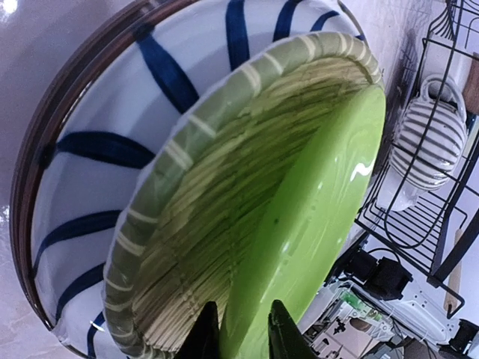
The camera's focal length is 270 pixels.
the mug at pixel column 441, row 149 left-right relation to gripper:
right
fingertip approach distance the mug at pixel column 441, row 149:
133 millimetres
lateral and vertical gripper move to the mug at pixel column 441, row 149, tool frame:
right 195 millimetres and up 24 millimetres
